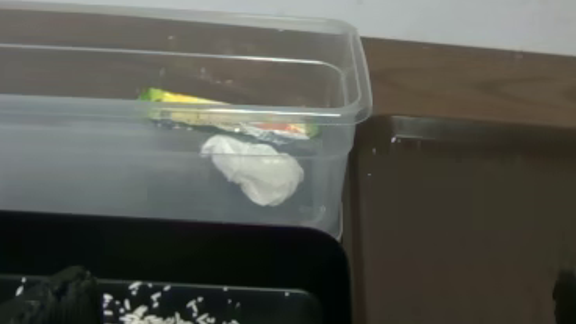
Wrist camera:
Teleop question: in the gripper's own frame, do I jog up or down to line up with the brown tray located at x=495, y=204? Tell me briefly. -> Shift down.
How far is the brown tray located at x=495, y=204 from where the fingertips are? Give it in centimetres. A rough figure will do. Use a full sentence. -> The gap between the jaw tips and the brown tray located at x=495, y=204 is about 30 centimeters.
